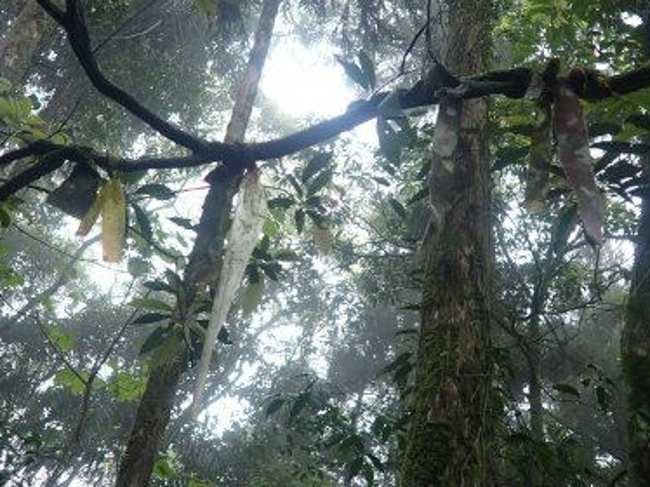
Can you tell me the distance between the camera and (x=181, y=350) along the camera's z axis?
5.39 ft

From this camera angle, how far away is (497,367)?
2.91 meters

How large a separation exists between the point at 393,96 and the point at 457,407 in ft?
5.94

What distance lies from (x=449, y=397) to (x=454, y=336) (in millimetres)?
267

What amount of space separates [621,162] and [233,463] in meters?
10.1

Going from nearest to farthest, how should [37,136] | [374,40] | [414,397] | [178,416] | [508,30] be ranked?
1. [37,136]
2. [414,397]
3. [508,30]
4. [374,40]
5. [178,416]

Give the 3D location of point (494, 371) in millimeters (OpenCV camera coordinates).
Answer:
(705, 529, 2666)

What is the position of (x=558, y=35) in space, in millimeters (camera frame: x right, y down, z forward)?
(1317, -1178, 3474)

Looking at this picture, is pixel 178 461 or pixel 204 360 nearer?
pixel 204 360

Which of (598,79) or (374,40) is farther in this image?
(374,40)

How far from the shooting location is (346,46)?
6.55m

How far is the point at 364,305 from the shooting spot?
11.6 metres

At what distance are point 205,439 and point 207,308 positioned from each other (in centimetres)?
1010

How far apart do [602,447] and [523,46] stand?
9701 millimetres

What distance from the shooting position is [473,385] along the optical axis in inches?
99.8

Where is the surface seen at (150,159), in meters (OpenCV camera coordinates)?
(-0.30, -0.15, 1.05)

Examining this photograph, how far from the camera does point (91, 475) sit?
10658mm

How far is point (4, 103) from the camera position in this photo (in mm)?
1991

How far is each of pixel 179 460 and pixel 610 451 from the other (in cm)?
816

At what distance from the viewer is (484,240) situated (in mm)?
2941

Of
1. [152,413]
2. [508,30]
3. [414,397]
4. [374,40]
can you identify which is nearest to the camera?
[414,397]

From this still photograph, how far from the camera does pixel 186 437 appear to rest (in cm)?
1008

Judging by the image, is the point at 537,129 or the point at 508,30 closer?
the point at 537,129
